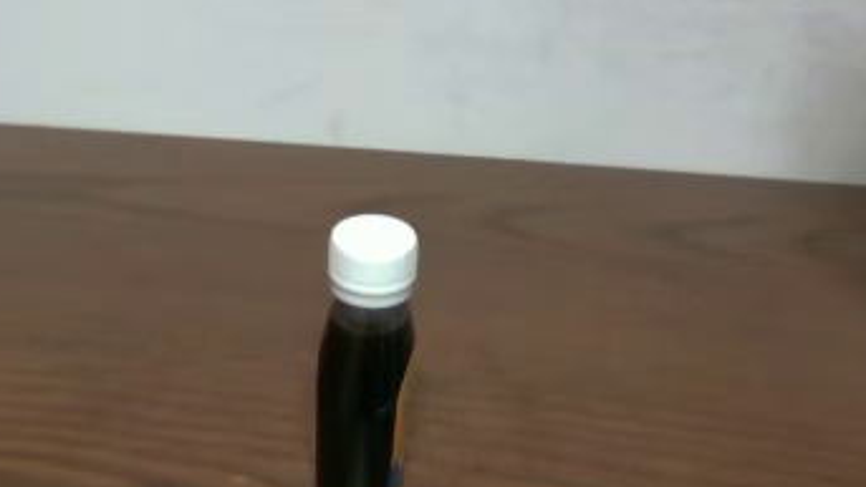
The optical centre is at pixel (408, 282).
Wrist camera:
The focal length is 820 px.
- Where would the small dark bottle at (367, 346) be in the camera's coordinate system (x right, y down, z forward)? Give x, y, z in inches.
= (-0.6, 0.9, 11.0)
